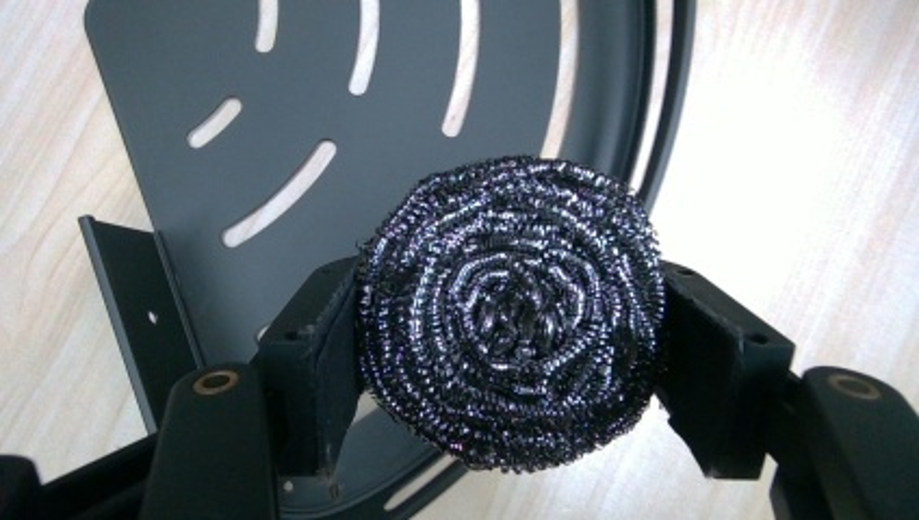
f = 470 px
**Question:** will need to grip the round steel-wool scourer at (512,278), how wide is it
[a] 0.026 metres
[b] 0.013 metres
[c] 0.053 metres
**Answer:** c

